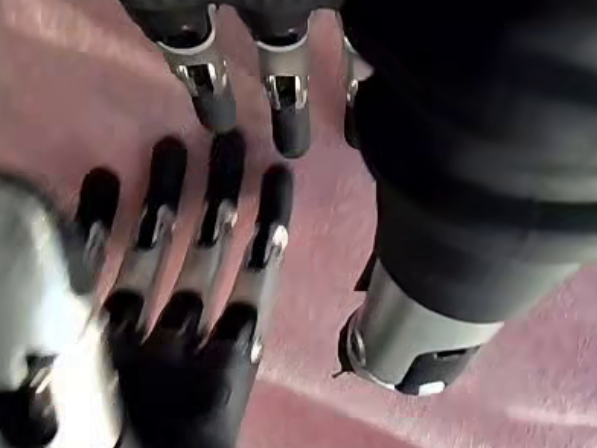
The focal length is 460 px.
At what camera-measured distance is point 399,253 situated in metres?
0.07

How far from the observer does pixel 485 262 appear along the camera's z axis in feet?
0.20

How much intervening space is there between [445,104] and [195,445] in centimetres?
8.9

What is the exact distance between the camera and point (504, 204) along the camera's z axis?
5.5 centimetres

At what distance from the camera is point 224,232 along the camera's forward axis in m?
0.17

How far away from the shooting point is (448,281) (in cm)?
6.8

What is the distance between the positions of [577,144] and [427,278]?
0.03 metres

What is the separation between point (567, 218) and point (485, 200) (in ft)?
0.03

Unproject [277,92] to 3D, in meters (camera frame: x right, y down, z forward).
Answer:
(-0.006, -0.039, 0.136)

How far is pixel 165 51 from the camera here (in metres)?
0.12

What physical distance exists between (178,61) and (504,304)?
10.2cm

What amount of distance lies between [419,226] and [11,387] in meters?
0.07

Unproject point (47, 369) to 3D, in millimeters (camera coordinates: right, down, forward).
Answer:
(-40, 24, 81)

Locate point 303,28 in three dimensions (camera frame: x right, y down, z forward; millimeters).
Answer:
(1, -47, 111)

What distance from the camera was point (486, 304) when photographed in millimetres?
68

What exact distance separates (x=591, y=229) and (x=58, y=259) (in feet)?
0.25

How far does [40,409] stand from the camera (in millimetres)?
82

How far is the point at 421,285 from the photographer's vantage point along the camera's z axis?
0.235ft
